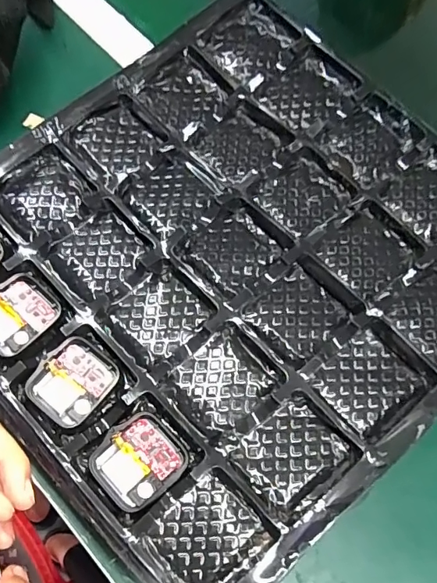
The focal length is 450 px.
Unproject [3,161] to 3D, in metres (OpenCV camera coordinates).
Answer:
(-0.127, -0.073, 0.261)

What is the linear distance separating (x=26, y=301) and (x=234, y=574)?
6.86 inches

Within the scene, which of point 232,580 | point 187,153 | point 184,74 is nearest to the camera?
point 232,580

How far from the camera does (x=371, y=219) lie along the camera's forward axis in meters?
0.296

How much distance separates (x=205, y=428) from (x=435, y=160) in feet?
0.708

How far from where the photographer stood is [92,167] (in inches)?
10.99

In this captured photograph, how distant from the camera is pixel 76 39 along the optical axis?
51.2 cm

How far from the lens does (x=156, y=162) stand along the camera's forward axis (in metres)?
0.289

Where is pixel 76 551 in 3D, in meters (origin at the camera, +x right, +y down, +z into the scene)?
(-0.263, 0.488, 0.729)

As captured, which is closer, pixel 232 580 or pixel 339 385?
pixel 232 580

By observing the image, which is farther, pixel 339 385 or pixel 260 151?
pixel 260 151

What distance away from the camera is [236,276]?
26.0 cm

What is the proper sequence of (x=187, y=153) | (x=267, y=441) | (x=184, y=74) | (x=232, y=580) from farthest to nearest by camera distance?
(x=184, y=74), (x=187, y=153), (x=267, y=441), (x=232, y=580)

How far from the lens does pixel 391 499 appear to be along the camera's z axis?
0.336m

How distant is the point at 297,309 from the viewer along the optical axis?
0.257 meters

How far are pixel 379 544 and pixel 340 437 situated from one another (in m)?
0.151

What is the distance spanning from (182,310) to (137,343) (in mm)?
31

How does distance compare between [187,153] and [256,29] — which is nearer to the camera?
[187,153]

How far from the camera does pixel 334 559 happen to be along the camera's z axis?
308mm

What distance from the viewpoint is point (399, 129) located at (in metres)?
0.325

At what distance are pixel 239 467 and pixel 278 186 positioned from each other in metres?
0.168

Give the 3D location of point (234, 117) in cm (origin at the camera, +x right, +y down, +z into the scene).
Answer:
(0.4, -10.4, 31.8)

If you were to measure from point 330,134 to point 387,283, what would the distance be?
103 mm
